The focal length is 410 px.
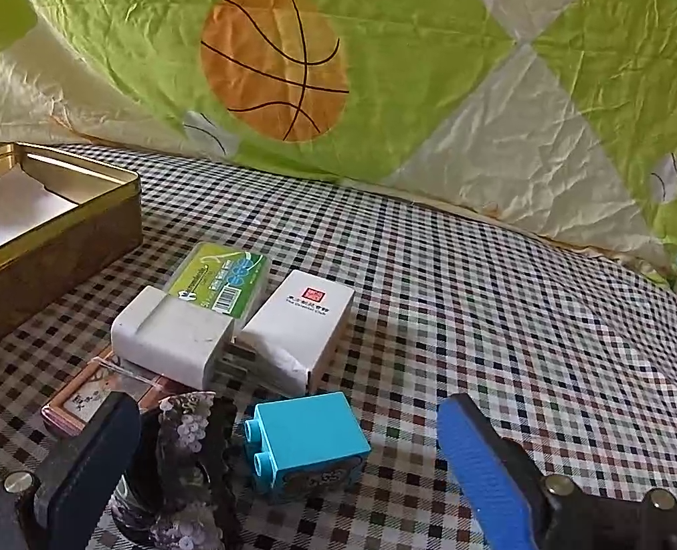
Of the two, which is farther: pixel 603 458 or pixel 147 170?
pixel 147 170

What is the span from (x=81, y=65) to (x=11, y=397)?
1.339 ft

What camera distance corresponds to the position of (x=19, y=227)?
25.7cm

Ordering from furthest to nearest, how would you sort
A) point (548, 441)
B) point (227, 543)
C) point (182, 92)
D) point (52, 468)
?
point (182, 92) → point (548, 441) → point (227, 543) → point (52, 468)

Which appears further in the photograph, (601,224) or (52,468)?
(601,224)

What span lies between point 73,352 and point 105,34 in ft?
1.20

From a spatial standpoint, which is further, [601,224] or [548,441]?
[601,224]

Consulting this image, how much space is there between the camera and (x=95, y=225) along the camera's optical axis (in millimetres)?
228

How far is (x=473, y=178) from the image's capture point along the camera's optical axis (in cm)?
42.0

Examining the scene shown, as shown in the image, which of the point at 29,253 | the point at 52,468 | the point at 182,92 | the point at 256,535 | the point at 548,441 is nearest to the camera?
the point at 52,468

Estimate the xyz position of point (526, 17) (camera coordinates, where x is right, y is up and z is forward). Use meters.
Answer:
(0.198, 0.255, 0.323)

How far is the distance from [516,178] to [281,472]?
39.5 centimetres

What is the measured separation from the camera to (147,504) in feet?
0.36

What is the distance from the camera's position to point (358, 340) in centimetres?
24.7

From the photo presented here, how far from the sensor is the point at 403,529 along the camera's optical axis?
14.8cm

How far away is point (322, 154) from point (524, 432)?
12.75 inches

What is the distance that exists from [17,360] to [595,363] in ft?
1.30

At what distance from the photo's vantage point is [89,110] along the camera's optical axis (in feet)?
1.33

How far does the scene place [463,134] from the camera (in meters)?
0.39

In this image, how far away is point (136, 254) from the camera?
0.27 m

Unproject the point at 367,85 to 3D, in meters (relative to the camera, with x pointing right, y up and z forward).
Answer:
(0.032, 0.184, 0.372)

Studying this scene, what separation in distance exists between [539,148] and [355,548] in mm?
410

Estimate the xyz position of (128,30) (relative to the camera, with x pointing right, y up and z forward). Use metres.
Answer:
(-0.214, 0.265, 0.339)
